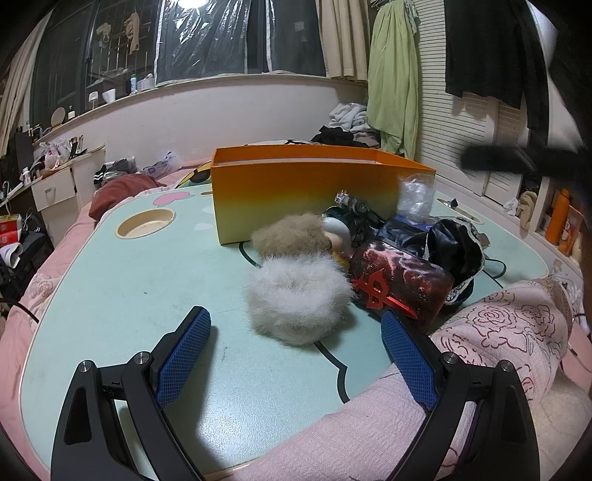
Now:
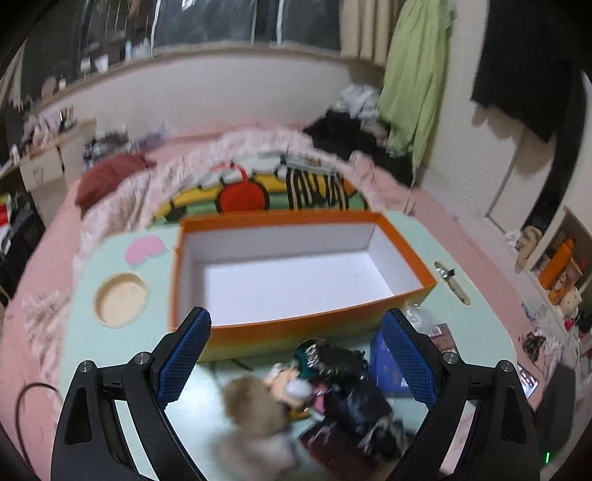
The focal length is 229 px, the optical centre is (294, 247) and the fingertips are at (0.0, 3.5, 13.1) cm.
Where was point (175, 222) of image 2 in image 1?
[200, 182]
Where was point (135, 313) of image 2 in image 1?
[161, 227]
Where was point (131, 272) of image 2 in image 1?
[158, 208]
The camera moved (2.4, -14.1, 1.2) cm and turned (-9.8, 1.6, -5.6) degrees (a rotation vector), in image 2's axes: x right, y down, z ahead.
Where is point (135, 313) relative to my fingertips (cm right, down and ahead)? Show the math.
Same point in image 1: (161, 227)
Lens distortion: too large to triangulate
Depth by eye ≈ 19.2 cm
Right of the camera ≈ -16.9 cm
Down from the camera ≈ 7.0 cm
Offset = (right, down, depth) − fingertips = (-16.9, 7.0, 19.2) − (0.0, 3.5, 13.1) = (-16.9, 3.5, 6.1) cm
Is that point where the fingertips would close? no
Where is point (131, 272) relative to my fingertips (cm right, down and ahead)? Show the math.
Same point in image 1: (158, 208)
Lens distortion: too large to triangulate
Depth by eye ≈ 22.7 cm
Right of the camera ≈ -20.0 cm
Down from the camera ≈ 3.1 cm
Offset = (right, down, depth) − fingertips = (-20.0, 3.1, 22.7) − (0.0, 3.5, 13.1) = (-20.0, -0.4, 9.6) cm
Is that point where the fingertips would close? no
